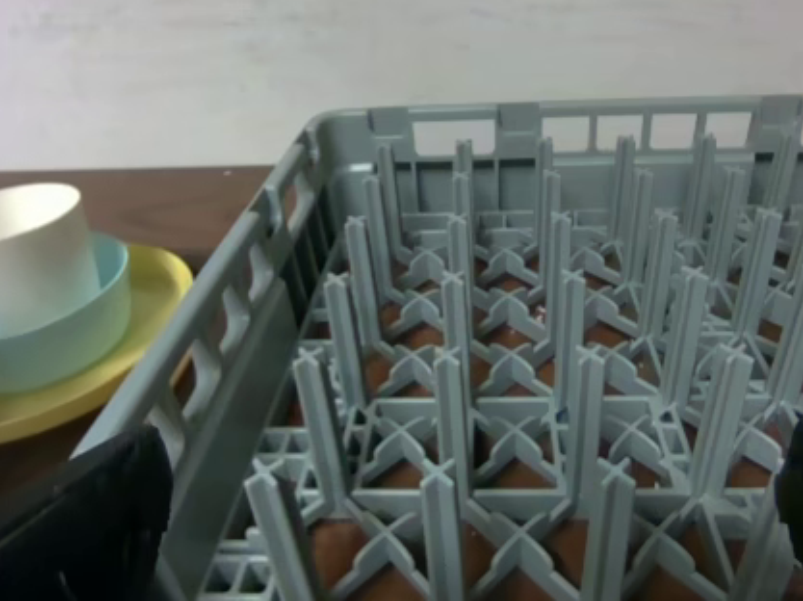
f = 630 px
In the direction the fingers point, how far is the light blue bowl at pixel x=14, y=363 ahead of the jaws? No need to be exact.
8 in more.
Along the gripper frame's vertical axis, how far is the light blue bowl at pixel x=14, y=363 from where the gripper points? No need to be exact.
Go 5 in down.
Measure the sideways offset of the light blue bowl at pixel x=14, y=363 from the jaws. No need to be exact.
My estimate is 10 in left.
